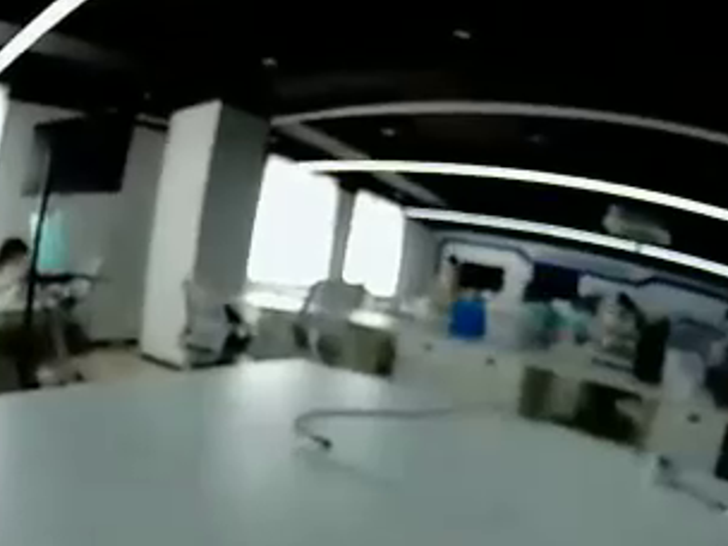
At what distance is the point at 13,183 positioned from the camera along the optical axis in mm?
3304

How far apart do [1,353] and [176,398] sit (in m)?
1.84

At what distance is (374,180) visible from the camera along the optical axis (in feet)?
18.03

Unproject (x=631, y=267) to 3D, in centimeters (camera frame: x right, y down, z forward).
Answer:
(266.9, -20.9, 466.0)

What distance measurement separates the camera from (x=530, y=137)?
163.85 inches

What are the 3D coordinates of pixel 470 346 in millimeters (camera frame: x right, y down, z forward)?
(599, 397, 2793)

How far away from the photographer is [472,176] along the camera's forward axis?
17.080ft

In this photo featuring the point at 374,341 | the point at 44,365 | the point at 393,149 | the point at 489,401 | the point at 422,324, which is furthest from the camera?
the point at 393,149

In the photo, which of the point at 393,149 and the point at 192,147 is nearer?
the point at 192,147

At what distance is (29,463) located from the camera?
1.525 ft

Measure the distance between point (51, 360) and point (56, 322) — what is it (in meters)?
0.19

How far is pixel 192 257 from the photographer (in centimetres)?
390.6

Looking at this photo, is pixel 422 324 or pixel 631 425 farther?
pixel 422 324

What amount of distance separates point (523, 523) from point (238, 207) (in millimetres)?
4038

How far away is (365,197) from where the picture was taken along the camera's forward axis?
5416 millimetres

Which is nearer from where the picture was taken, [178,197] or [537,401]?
[537,401]

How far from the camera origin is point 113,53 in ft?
11.07

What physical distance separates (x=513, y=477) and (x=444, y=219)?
15.680 feet

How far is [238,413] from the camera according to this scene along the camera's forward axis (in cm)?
79.7

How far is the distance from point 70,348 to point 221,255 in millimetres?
2073

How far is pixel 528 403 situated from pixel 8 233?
3882mm

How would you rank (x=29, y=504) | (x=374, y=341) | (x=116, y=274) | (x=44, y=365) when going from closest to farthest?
1. (x=29, y=504)
2. (x=44, y=365)
3. (x=374, y=341)
4. (x=116, y=274)

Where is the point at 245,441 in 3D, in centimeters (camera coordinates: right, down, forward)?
(-16.7, 23.2, 66.8)
